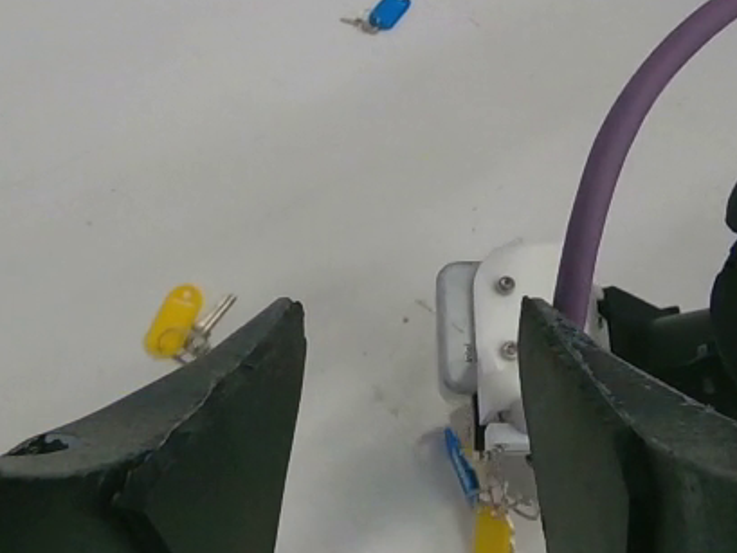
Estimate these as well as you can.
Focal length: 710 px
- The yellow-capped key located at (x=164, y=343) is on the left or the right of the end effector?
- The yellow-capped key located at (x=164, y=343)? left.
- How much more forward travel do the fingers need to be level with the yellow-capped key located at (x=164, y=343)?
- 5.1 in more.
